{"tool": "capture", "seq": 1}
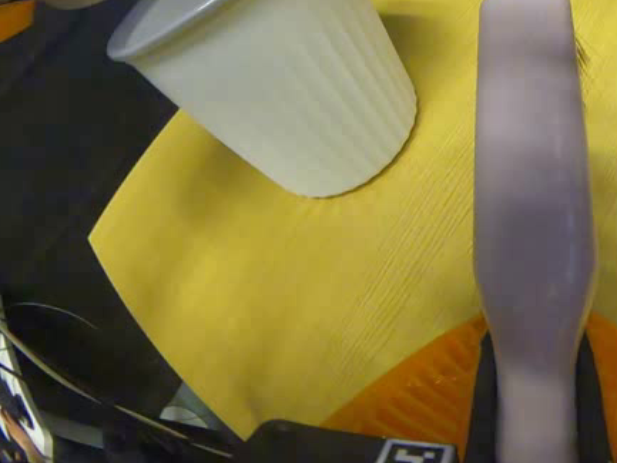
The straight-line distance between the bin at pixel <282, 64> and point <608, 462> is 0.292 m.
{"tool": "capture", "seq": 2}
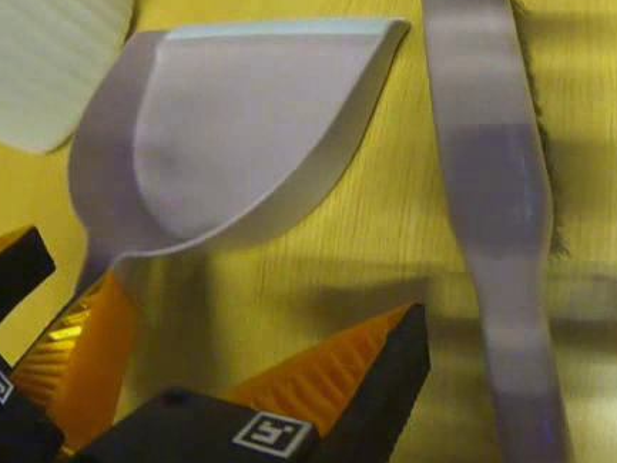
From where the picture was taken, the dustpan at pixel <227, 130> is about 0.254 m away.
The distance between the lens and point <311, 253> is 0.217 m.
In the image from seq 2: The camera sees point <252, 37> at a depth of 0.255 m.
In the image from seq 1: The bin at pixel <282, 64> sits 0.288 m from the camera.
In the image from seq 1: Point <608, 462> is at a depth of 0.065 m.
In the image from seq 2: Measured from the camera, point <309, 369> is 0.126 m away.
